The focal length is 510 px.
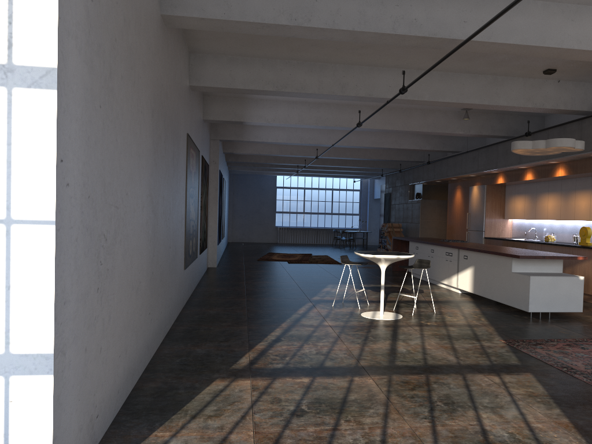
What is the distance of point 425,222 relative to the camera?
56.7 feet

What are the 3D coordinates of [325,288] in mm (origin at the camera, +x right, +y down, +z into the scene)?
(165, 1131, 10532)

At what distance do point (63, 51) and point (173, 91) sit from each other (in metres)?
3.92

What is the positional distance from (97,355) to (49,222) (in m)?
1.13

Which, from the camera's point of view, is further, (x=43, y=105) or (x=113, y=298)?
(x=113, y=298)

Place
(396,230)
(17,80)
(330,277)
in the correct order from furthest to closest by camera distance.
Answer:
(396,230), (330,277), (17,80)

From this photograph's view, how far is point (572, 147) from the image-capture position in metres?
7.92

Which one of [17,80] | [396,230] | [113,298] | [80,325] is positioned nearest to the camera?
[17,80]

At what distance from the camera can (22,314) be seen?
7.80ft

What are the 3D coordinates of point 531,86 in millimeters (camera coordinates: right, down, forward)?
(3703, -2544, 8873)

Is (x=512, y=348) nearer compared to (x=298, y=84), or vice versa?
(x=512, y=348)

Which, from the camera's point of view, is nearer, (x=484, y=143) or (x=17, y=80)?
(x=17, y=80)

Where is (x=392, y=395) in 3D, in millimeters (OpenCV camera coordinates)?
(626, 1349, 4264)

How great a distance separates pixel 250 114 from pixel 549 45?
6.66m

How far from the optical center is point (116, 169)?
352 centimetres

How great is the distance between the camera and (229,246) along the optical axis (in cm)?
2308

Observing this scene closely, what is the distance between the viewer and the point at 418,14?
219 inches

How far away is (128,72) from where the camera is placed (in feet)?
12.5

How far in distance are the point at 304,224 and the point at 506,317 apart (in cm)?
2008

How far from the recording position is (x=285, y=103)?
36.6ft

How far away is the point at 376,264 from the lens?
53.2ft

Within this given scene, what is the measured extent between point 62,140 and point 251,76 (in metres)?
6.07

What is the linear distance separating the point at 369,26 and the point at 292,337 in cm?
365
